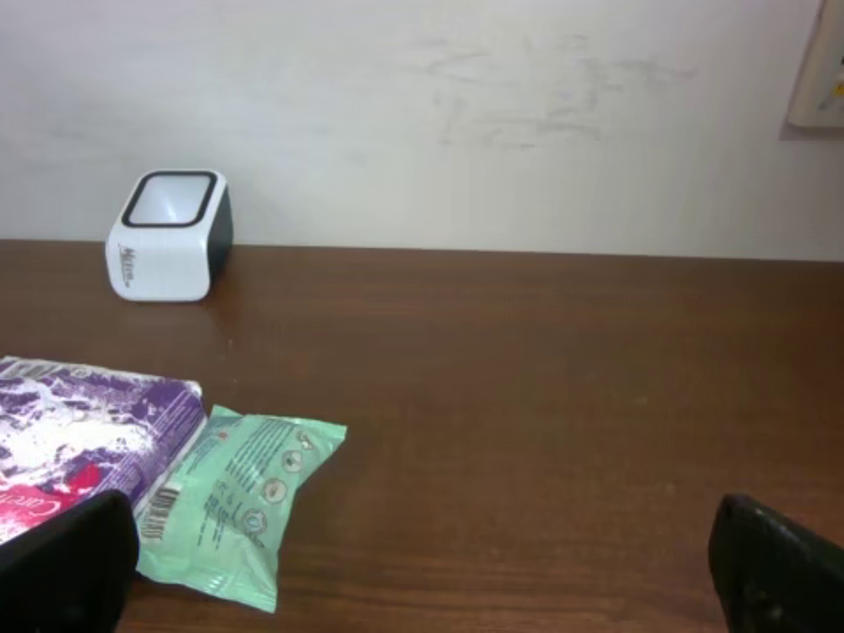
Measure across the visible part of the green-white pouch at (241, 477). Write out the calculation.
Real span ≈ 9.8 cm
Opposite edges: (197, 588), (267, 415)
Span in pixels = √((267 - 197)² + (588 - 415)²) = 187 px
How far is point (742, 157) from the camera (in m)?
0.56
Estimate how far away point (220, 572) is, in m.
0.25
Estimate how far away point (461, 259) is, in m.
0.60
